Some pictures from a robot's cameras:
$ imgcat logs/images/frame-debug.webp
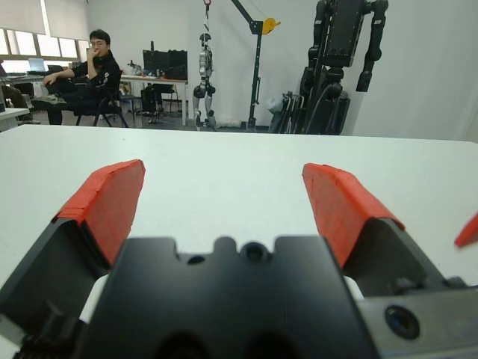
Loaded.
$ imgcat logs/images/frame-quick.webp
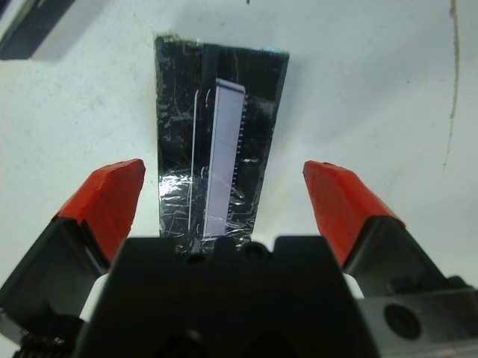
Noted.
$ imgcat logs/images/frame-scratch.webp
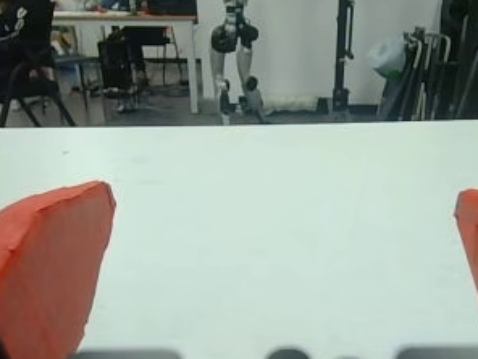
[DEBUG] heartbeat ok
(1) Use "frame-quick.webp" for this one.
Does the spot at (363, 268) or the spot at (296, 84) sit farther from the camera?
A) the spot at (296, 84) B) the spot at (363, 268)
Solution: A
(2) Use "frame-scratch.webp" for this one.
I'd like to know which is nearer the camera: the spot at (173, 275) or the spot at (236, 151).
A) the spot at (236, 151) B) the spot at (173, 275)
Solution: B
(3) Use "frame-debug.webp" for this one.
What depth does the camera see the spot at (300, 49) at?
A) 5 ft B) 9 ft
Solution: B
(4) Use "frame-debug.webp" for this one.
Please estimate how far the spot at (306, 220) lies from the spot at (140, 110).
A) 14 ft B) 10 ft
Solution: A
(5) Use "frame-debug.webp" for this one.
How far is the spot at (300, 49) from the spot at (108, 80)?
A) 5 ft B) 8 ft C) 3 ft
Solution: B
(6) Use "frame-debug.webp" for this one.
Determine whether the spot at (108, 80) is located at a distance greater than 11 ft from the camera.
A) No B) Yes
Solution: A
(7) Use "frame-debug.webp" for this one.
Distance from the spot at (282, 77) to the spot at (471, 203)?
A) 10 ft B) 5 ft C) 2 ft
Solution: A
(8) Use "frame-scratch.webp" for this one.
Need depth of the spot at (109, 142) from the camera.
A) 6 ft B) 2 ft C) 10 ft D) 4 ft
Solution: B
